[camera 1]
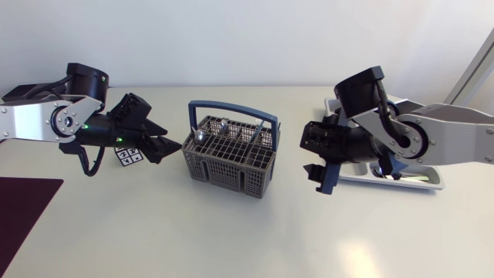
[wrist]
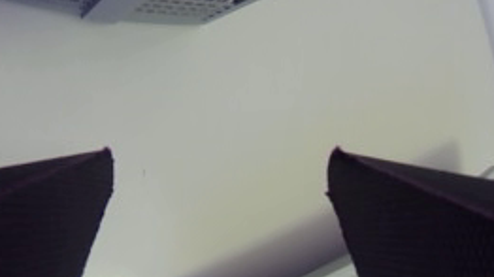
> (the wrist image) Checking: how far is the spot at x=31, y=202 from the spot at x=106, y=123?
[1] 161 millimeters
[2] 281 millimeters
[1] 161 millimeters
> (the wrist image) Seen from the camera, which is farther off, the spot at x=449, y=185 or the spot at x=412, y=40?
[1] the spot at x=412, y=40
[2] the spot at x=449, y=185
[1] the spot at x=412, y=40
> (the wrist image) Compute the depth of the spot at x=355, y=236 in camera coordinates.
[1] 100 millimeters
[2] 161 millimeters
[1] 100 millimeters
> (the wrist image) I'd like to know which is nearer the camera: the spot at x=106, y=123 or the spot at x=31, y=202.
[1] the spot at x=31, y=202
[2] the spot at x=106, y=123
[1] the spot at x=31, y=202
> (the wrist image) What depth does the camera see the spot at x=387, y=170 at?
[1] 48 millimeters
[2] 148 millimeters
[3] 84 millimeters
[3] 84 millimeters
